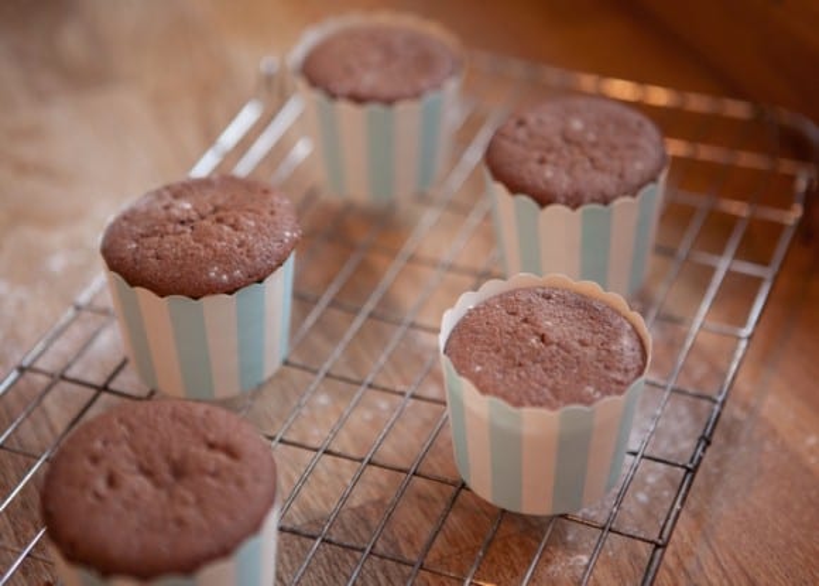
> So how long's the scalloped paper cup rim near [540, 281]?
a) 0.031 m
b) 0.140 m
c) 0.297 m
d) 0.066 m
d
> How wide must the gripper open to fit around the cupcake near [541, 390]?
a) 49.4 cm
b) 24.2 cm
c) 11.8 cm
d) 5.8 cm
d
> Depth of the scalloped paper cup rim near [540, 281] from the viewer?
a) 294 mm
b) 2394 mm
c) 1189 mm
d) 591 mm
d
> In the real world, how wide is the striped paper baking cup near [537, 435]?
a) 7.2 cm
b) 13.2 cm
a
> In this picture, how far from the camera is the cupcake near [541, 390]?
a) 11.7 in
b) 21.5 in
b
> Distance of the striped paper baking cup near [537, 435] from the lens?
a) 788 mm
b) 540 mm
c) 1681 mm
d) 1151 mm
b
